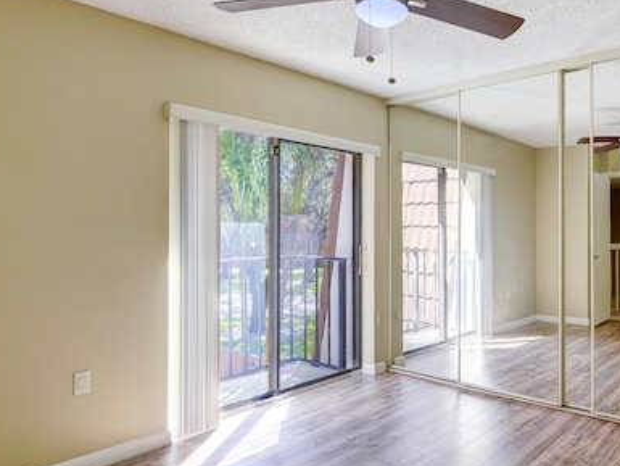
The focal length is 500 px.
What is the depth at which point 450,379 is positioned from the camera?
13.4 ft

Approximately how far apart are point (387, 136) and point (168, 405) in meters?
2.85

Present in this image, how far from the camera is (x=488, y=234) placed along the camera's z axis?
4.01 metres

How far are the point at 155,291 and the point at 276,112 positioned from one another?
5.02 feet

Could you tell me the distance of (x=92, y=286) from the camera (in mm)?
2856

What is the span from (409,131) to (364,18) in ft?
8.57

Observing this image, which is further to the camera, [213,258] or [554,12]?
[213,258]

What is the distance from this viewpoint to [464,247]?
13.5ft

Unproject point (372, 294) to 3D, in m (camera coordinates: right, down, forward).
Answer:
(0.57, 0.54, 4.35)

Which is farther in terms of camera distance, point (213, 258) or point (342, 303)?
point (342, 303)

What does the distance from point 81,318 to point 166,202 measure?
79cm

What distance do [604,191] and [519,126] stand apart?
91 centimetres

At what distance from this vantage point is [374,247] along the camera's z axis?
14.3 feet

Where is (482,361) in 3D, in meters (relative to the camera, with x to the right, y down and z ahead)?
(1.43, 1.06, 3.98)

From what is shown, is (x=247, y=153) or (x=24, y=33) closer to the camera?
(x=24, y=33)

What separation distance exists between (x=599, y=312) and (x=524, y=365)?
80 cm

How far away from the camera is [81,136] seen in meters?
2.83

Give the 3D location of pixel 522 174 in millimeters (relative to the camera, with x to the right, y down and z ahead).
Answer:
(1712, -466, 3799)

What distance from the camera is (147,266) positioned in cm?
305

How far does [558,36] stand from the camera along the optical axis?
2.89 m

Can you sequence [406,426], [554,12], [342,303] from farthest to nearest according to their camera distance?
[342,303] > [406,426] > [554,12]

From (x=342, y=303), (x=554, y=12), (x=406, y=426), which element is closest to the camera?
(x=554, y=12)

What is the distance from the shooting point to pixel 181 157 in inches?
127
